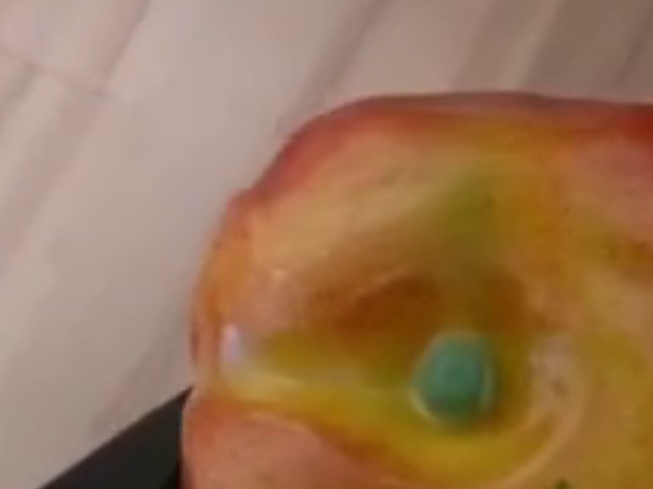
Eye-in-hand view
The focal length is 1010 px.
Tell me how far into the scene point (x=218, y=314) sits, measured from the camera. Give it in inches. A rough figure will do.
Approximately 3in.
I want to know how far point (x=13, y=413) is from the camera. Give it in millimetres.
Approximately 134mm.
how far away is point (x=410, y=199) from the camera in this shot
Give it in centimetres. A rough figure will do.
Approximately 8cm.
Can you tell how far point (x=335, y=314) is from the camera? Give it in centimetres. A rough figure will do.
Approximately 8cm.
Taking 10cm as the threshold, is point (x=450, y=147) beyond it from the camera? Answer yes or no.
No.
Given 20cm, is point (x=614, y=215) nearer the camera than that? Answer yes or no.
Yes.
